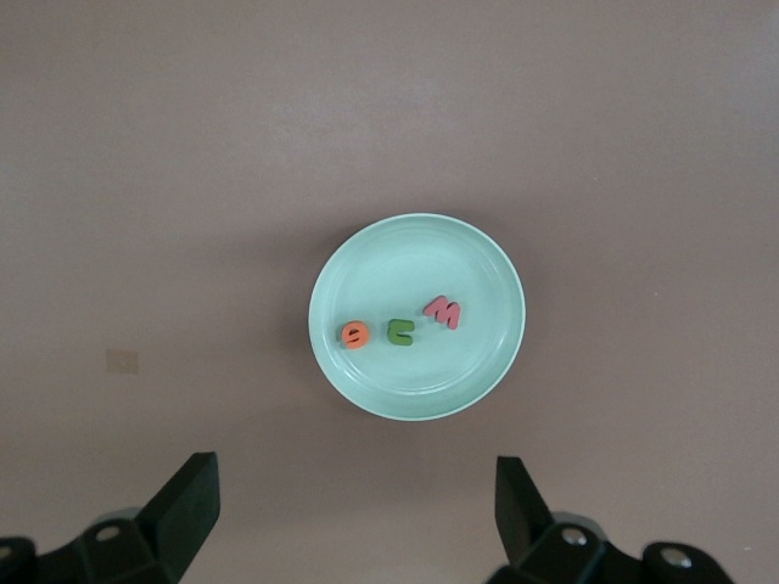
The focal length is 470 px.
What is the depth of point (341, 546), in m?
0.519
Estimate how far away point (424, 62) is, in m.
0.404
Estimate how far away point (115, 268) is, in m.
0.432
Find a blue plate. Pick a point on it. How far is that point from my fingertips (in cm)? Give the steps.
Where the fingertips would meet: at (361, 465), depth: about 16.4 cm
Blue plate: at (407, 260), depth: about 44.0 cm
Forward = object depth - fingertip depth = 44.0 - 16.4 = 27.6 cm
Right of the fingertips: about 2.4 cm
Down from the fingertips: about -9.0 cm
Total distance = sqrt(forward^2 + right^2 + down^2) = sqrt(27.6^2 + 2.4^2 + (-9.0)^2) = 29.1 cm
